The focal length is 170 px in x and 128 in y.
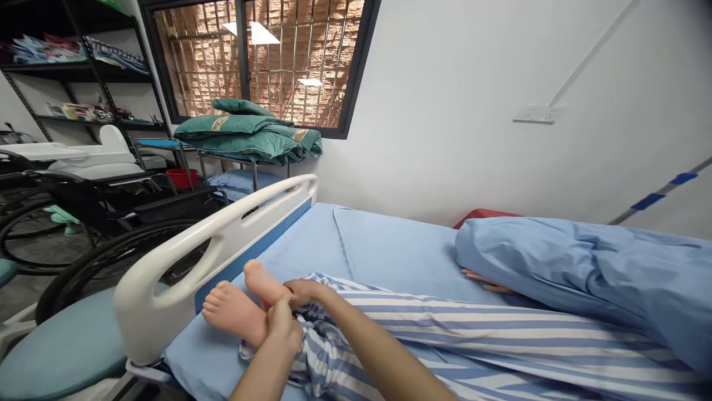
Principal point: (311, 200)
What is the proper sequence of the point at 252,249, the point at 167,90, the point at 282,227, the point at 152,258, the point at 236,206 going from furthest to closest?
the point at 167,90 → the point at 282,227 → the point at 252,249 → the point at 236,206 → the point at 152,258

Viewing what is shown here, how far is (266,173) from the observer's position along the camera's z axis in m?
1.430

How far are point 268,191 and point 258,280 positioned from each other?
31.1cm

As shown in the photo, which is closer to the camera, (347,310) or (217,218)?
(347,310)

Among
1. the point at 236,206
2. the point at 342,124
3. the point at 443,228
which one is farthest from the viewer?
the point at 342,124

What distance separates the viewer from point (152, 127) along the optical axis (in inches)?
69.86

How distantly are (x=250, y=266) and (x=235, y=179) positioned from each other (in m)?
1.251

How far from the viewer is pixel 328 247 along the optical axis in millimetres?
655

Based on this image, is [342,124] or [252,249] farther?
[342,124]

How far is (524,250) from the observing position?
45.4cm

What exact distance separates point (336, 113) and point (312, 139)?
1.166 m

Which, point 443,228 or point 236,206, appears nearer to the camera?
point 236,206

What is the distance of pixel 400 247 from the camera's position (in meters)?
0.687

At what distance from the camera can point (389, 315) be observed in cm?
36.6

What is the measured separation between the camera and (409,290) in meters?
0.490

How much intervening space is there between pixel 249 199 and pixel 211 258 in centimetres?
19.8

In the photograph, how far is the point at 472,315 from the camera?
370mm

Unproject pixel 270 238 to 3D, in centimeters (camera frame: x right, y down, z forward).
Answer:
(-14.7, 18.2, 61.9)

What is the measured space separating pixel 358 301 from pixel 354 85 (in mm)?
1412

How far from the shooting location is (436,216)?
4.138ft

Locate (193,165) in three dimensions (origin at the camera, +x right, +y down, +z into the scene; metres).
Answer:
(-1.426, -0.551, 2.075)

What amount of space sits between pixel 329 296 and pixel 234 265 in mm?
272

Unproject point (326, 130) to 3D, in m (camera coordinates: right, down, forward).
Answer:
(0.115, -0.698, 1.316)
